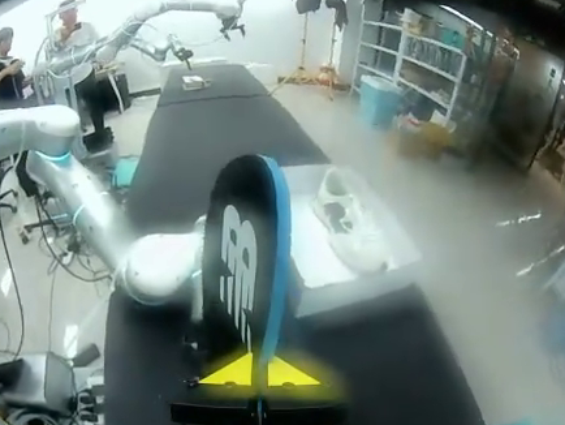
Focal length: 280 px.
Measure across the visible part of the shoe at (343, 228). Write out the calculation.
True size ≈ 10.9 cm
Opposite edges: (330, 238), (368, 212)
Size in pixels = √((368 − 330)² + (238 − 212)²) = 46 px
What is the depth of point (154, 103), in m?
3.595
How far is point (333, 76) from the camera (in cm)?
392.4
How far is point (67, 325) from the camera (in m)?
1.256
